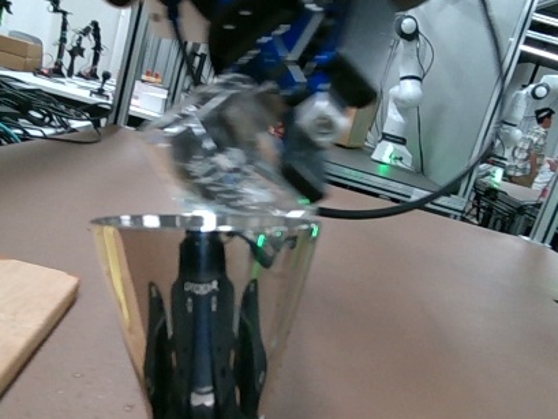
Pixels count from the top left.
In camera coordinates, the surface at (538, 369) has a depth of fifty-six centimetres.
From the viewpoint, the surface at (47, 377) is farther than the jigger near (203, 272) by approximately twenty-one centimetres.
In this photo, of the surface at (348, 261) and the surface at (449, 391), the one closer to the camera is the surface at (449, 391).
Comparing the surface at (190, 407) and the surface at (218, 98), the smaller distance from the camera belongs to the surface at (190, 407).
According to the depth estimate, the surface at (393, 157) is two hundred fifty-eight centimetres from the camera.
